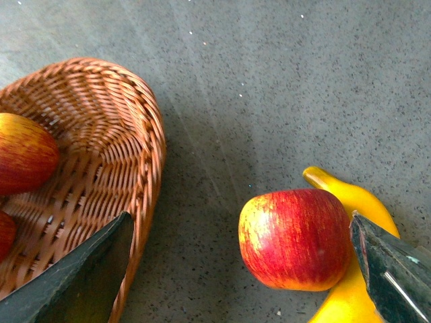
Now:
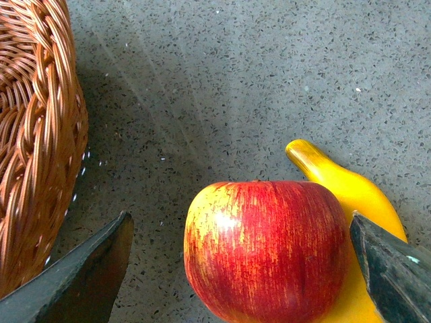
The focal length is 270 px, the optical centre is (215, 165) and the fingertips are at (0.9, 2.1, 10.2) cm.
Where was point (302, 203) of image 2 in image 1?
[312, 198]
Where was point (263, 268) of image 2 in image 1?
[292, 237]
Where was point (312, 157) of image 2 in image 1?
[322, 177]
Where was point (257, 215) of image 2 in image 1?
[285, 207]
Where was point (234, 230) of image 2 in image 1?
[272, 217]
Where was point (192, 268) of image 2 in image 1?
[248, 248]
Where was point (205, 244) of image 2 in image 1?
[255, 230]
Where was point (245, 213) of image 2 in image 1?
[278, 206]
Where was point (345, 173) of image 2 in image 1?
[348, 187]
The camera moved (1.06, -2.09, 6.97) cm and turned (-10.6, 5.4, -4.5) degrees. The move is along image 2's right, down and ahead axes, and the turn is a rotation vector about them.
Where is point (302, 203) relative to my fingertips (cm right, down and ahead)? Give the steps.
Match in image 1: (312, 198)
Lens distortion: small
Without the rotation = (312, 198) rotated by (10.6, -5.4, 4.5) degrees = (283, 154)
Disparity in y = 154 - 203 = -49 px
Pixels from centre = 154 - 165 = -11 px
Depth = (focal length * move down - pixels from centre * move ahead) / disparity = (270 * (-2.09) - (-11) * 6.97) / (-49) = (-564.3 - (-76.67)) / (-49) = -487.63 / (-49) = 10.0 cm
Right of the camera = (x - centre x) * depth / focal length = (302 - 215) * 10.0 / 270 = 3.2 cm
Down from the camera = (y - centre y) * depth / focal length = (203 - 165) * 10.0 / 270 = 1.4 cm
Offset = (right, down, depth) - fingertips = (3.2, 1.4, 10.0) - (0.9, 2.1, 10.2) = (2.3, -0.7, -0.2) cm
If I closed now, would that point be between the fingertips? maybe
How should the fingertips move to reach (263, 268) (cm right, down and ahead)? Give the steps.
Match in image 1: (292, 237)
Lens distortion: small
Without the rotation = (292, 237) rotated by (10.6, -5.4, 4.5) degrees = (259, 189)
Disparity in y = 189 - 268 = -79 px
Pixels from centre = 189 - 165 = 24 px
Depth = (focal length * move down - pixels from centre * move ahead) / disparity = (270 * (-2.09) - 24 * 6.97) / (-79) = (-564.3 - 167.28) / (-79) = -731.58 / (-79) = 9.3 cm
Right of the camera = (x - centre x) * depth / focal length = (263 - 215) * 9.3 / 270 = 1.7 cm
Down from the camera = (y - centre y) * depth / focal length = (268 - 165) * 9.3 / 270 = 3.5 cm
Offset = (right, down, depth) - fingertips = (1.7, 3.5, 9.3) - (0.9, 2.1, 10.2) = (0.8, 1.4, -0.9) cm
If I closed now, would that point be between the fingertips? yes
